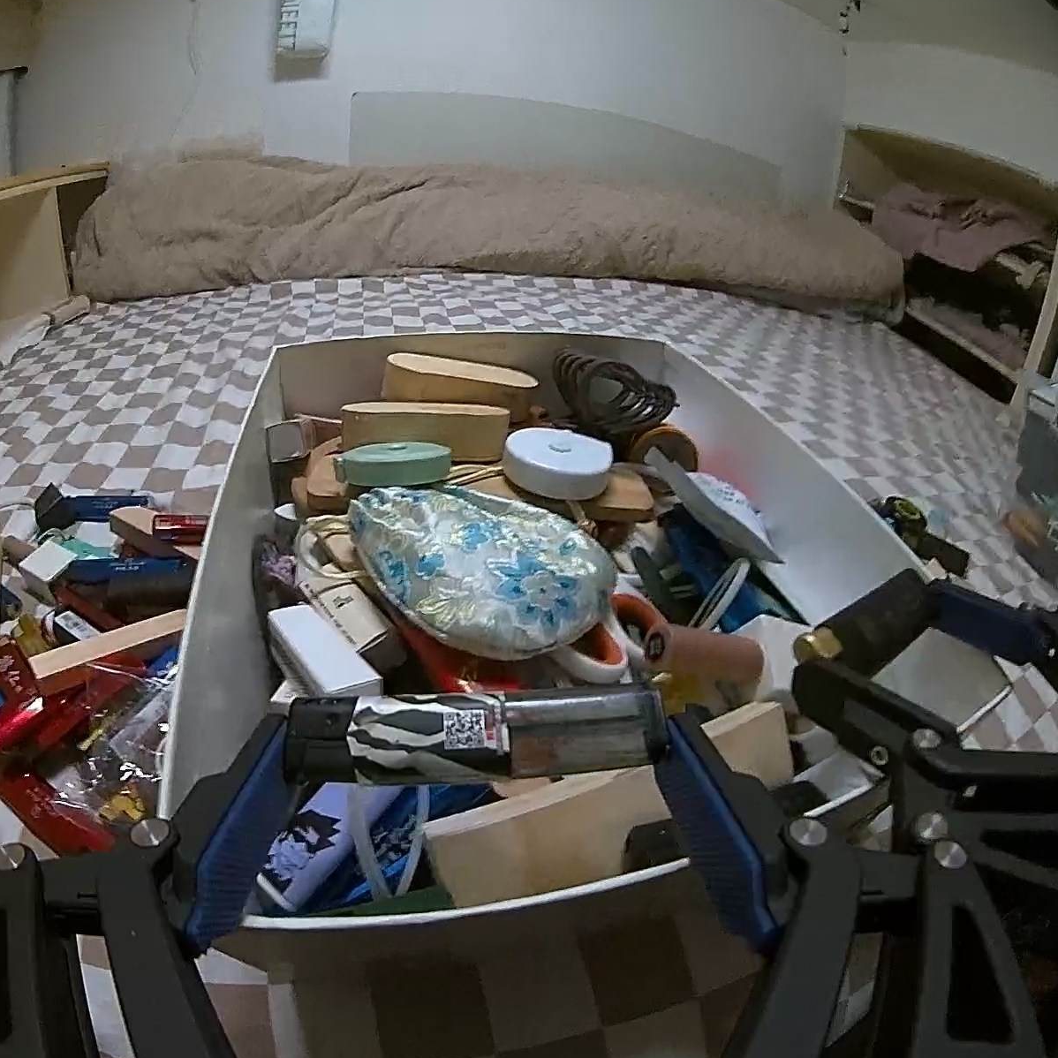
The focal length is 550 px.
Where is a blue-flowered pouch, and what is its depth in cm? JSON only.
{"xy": [501, 577], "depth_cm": 17.7}
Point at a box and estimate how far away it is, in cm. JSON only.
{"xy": [834, 545], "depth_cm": 21.7}
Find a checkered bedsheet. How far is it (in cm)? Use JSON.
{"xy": [873, 402], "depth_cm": 62.3}
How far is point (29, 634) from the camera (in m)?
0.23
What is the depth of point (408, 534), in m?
0.19
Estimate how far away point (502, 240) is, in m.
0.87
